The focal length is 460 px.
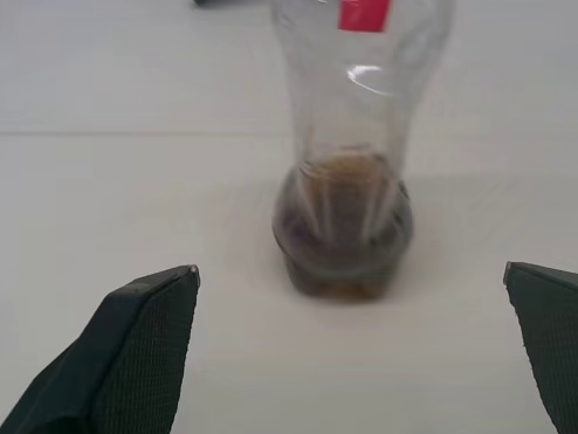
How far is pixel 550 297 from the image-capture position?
82 millimetres

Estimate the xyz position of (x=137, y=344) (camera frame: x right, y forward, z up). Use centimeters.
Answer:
(-2.2, 7.0, -1.9)

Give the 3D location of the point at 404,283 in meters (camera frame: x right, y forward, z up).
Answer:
(0.049, 0.193, -0.028)

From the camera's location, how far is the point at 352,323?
7.01 inches

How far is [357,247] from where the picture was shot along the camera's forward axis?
178 millimetres

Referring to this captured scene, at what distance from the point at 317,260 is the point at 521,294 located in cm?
9.6

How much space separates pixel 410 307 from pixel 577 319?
4.40 inches

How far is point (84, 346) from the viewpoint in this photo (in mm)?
66

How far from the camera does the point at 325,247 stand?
0.589ft

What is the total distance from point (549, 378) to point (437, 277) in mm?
116

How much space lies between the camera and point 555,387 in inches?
3.07

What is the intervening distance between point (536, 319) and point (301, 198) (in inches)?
4.42

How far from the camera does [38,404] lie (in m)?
0.059

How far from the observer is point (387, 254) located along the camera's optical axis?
0.604 feet

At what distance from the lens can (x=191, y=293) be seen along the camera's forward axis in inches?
3.81

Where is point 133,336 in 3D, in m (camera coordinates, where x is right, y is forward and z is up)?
(-0.023, 0.069, -0.018)
